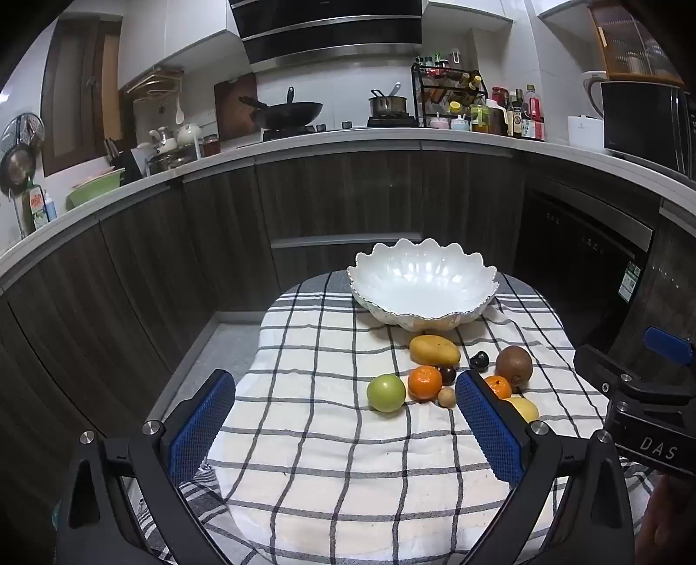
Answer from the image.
[request] Give me the range from the camera to the spot at pixel [169, 117]. Give it in centimeters. Roughly is fine.
[reply] 108 cm
[request] Okay, the spot at pixel [356, 111] versus the spot at pixel [287, 512]: which one's closer to the camera?
[reply] the spot at pixel [287, 512]
[request] In the actual world, the spot at pixel [419, 300] is how far from the spot at pixel [287, 512]? Give it in centimeters. Roughly is fine.
[reply] 42 cm
